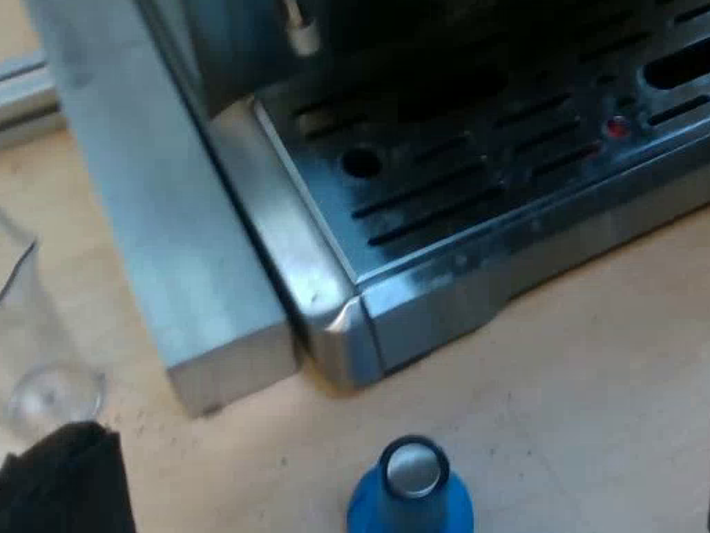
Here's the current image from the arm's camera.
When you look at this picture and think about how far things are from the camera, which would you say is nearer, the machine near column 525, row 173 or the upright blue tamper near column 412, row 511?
upright blue tamper
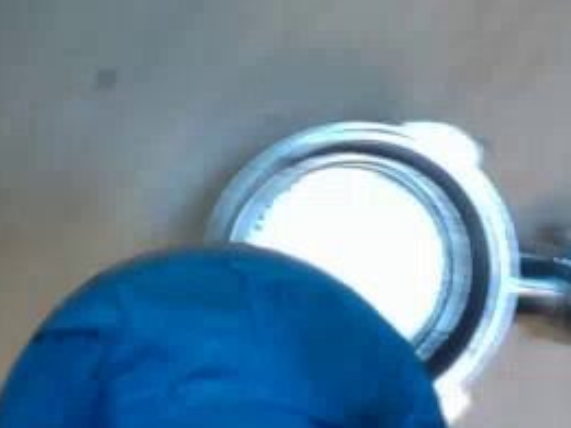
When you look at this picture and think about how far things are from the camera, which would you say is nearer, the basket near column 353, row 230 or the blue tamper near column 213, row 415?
blue tamper
